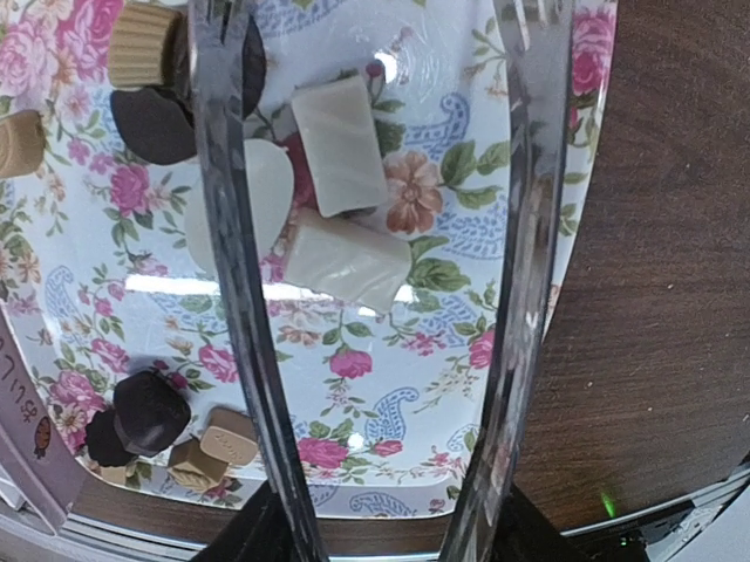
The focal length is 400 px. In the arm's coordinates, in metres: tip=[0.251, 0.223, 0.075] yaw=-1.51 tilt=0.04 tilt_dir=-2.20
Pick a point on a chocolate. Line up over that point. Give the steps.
Chocolate: at (152, 416)
Spot straight below the gripper: (380, 358)
Error right in the picture ≈ -0.086 m
Error up in the picture ≈ -0.010 m
Picture right, in the arm's axes = (cos(yaw), sin(yaw)) = (cos(-1.51), sin(-1.51)) = (0.061, -0.998)
Picture up, in the arm's axes = (-sin(yaw), cos(yaw)) = (0.998, 0.061)
Move = error right · picture right + error up · picture up = -0.086 · (0.061, -0.998) + (-0.010) · (0.998, 0.061) = (-0.015, 0.085) m
New position = tip + move = (0.251, 0.223) + (-0.015, 0.085) = (0.236, 0.308) m
Distance to move = √((-0.015)² + 0.085²) = 0.086 m
Lined up already (within 0.02 m)? 0.086 ≥ 0.02, so no
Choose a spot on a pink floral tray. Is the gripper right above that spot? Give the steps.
Pink floral tray: at (110, 299)
Spot straight below the gripper: (380, 358)
Error right in the picture ≈ -0.101 m
Error up in the picture ≈ 0.030 m
Picture right, in the arm's axes = (cos(yaw), sin(yaw)) = (cos(-1.51), sin(-1.51)) = (0.061, -0.998)
Picture up, in the arm's axes = (-sin(yaw), cos(yaw)) = (0.998, 0.061)
Move = error right · picture right + error up · picture up = -0.101 · (0.061, -0.998) + 0.030 · (0.998, 0.061) = (0.024, 0.103) m
New position = tip + move = (0.251, 0.223) + (0.024, 0.103) = (0.275, 0.326) m
Distance to move = √(0.024² + 0.103²) = 0.106 m
Lined up (within 0.02 m)? 0.106 ≥ 0.02, so no
